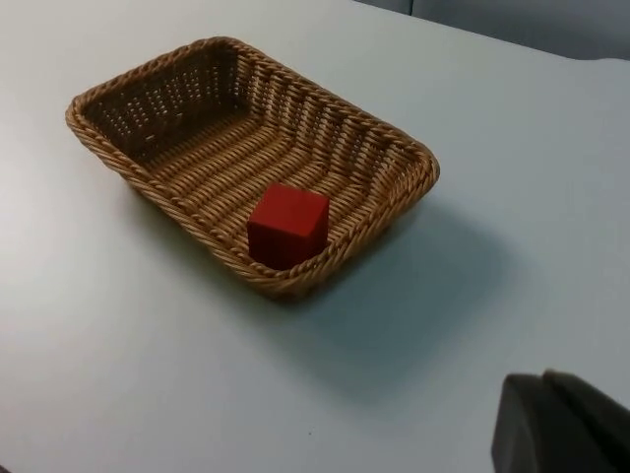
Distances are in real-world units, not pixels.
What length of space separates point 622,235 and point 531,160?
11.6 cm

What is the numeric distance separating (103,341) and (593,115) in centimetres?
53.7

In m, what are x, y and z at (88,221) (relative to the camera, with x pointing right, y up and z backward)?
(-0.198, 0.029, -0.531)

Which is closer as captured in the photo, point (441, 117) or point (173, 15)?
point (441, 117)

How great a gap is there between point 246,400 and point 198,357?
0.052 m

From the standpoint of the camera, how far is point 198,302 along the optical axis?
1.546ft

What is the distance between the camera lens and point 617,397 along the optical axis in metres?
0.417

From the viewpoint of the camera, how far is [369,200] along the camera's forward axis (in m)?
0.538

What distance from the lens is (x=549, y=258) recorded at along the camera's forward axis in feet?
1.657

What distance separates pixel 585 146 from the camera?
0.609 metres

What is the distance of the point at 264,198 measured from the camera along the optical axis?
452mm

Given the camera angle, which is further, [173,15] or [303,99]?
[173,15]

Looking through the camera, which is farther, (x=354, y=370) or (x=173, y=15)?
(x=173, y=15)

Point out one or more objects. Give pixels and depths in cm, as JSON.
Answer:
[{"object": "cube", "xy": [286, 225], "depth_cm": 43.1}, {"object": "basket", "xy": [325, 99], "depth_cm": 54.7}]

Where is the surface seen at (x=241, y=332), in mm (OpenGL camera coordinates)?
(-54, -59, -452)

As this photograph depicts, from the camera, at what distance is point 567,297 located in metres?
0.477

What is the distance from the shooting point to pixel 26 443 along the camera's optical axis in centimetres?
39.3

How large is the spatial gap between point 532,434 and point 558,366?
1.208 feet
